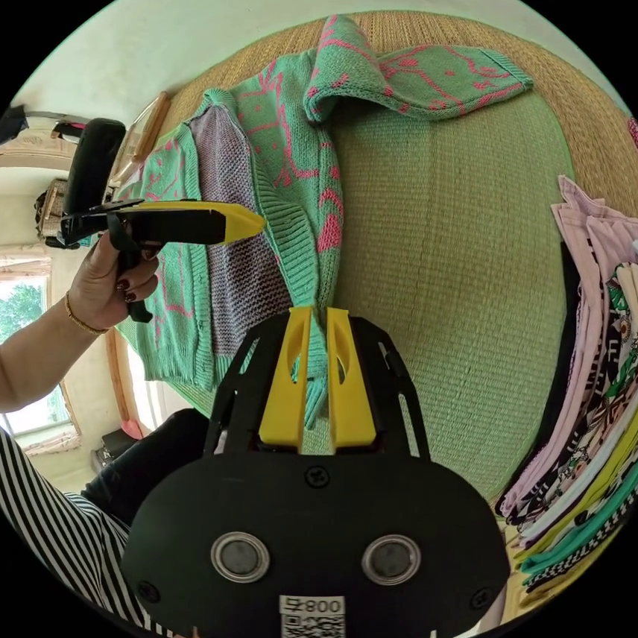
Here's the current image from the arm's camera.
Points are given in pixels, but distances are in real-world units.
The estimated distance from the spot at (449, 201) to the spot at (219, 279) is thirty-nine centimetres.
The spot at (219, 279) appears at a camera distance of thirty-six centimetres.
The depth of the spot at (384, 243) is twenty-four centimetres.
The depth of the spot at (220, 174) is twenty-nine centimetres.
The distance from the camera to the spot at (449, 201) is twenty centimetres.
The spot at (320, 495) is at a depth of four centimetres.
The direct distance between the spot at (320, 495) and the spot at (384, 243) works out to twenty-six centimetres.
